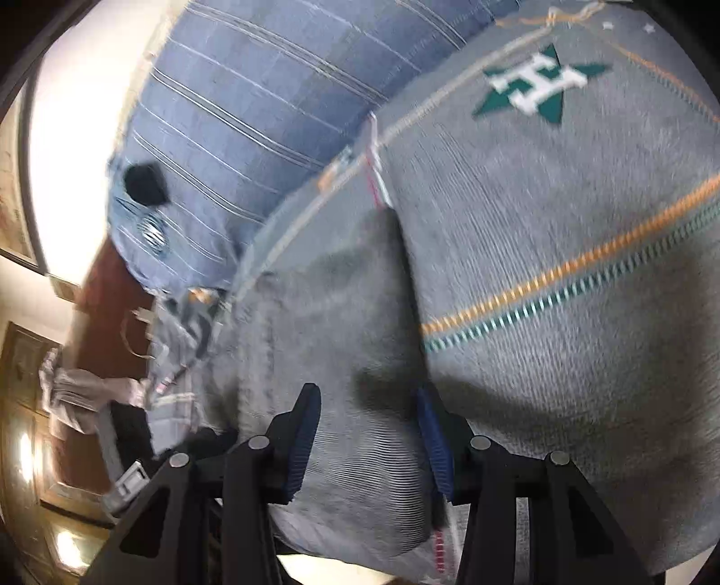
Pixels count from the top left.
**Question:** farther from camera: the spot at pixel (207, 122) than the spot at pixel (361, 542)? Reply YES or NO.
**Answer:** YES

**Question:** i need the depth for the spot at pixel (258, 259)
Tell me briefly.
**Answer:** Estimated at 0.473 m.

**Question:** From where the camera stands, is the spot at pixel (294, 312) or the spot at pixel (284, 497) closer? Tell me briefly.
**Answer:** The spot at pixel (284, 497) sits closer.

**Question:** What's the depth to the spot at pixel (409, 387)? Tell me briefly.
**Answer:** About 0.129 m.

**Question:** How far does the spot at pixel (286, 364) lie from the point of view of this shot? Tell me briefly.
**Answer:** Looks like 0.199 m.

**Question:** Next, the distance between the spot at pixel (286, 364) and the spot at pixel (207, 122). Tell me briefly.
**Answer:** The distance is about 0.467 m.

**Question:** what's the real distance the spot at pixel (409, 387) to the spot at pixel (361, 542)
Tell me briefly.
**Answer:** Approximately 0.090 m.

